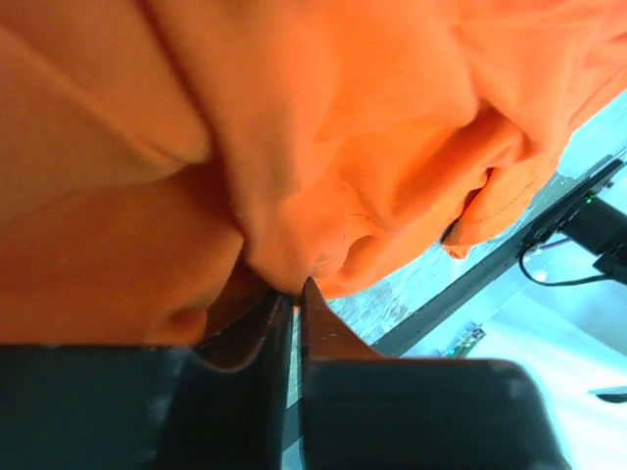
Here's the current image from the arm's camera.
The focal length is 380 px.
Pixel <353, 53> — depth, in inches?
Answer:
Roughly 3.4 inches from the viewpoint.
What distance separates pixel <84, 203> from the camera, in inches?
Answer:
Maybe 3.1 inches.
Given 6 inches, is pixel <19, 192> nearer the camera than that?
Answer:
Yes
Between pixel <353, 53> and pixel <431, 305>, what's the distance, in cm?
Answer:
It comes to 36.3 centimetres.
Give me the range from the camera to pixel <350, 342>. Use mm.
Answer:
Maybe 83 millimetres.
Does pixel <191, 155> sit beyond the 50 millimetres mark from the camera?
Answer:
Yes
